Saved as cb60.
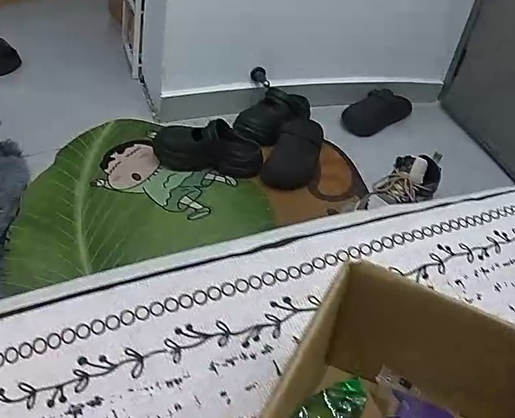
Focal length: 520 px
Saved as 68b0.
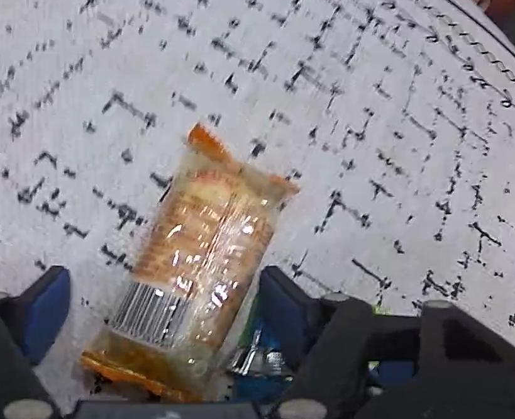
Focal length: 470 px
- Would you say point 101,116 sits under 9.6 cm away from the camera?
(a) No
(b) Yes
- a
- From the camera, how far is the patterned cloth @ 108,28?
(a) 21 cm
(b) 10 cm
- a
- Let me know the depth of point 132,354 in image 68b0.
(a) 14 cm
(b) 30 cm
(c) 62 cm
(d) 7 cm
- a
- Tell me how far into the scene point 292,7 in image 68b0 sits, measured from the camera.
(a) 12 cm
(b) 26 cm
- b
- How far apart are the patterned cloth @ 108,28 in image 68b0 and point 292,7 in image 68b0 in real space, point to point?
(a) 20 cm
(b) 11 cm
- b
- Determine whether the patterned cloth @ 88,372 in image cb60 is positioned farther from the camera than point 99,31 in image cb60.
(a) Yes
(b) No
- b
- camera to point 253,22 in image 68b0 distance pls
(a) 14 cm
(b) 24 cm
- b
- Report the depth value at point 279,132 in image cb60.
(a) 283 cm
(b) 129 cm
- b
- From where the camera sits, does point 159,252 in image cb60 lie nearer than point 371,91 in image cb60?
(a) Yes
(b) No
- a
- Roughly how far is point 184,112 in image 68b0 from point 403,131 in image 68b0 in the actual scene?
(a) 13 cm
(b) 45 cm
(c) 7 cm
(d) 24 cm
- a
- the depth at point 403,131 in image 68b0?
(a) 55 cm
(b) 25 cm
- b
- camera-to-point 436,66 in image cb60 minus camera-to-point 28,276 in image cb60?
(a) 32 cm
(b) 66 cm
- b
